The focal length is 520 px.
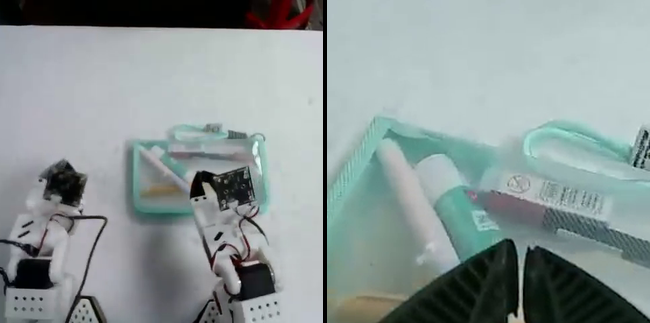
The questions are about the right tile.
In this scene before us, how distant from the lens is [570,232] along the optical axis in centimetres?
24.0

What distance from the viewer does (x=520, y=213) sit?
0.807 ft

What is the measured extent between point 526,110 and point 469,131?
0.110 ft

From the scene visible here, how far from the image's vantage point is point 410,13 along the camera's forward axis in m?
0.33

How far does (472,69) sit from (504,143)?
5.8 cm

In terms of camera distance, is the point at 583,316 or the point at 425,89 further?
the point at 425,89

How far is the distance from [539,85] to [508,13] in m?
0.07

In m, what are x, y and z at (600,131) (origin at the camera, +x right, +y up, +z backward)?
(0.058, 0.016, -0.270)

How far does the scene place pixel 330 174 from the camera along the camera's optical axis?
0.830 ft

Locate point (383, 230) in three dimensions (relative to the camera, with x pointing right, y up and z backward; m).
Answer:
(-0.047, -0.031, -0.243)

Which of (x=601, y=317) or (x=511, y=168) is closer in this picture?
(x=601, y=317)

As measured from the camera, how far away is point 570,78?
297 mm

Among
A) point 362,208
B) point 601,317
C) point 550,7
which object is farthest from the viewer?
point 550,7

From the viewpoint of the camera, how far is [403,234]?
0.24m

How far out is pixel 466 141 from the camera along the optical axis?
26.7 centimetres

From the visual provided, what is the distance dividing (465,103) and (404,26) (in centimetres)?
7.5

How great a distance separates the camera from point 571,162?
10.27 inches

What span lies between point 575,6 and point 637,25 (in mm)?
43

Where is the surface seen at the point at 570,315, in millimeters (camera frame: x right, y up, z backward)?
(16, -31, -105)

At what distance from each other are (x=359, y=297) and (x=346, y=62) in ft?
0.45

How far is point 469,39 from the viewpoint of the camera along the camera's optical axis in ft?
1.05

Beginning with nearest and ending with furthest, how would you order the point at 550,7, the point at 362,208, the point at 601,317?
the point at 601,317
the point at 362,208
the point at 550,7

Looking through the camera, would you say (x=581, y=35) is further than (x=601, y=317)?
Yes
